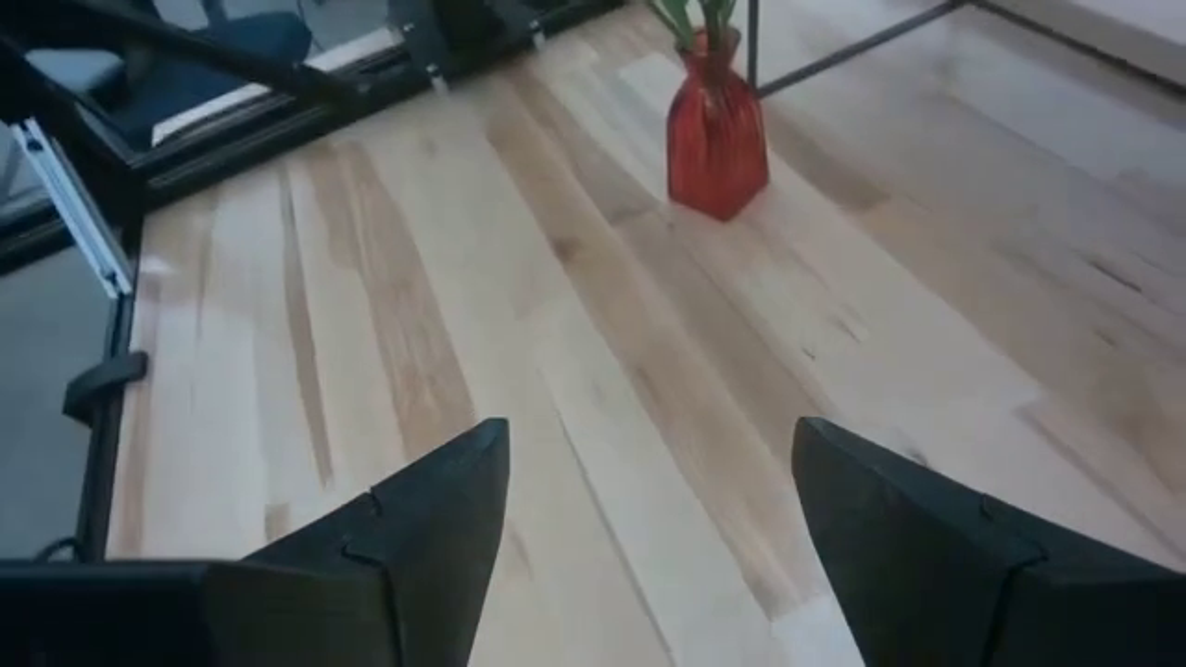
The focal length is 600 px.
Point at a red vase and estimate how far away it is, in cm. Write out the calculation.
Position in the image: (718, 173)
Edges: (718, 49), (718, 219)
Span in the image = 219 - 49 = 170 px
Real span: about 10.5 cm
Depth = focal length * real span / span in the image = 600 * 10.5 / 170 = 37.1 cm
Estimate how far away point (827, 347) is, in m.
0.33
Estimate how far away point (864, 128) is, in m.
0.43
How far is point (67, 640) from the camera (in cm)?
3.7
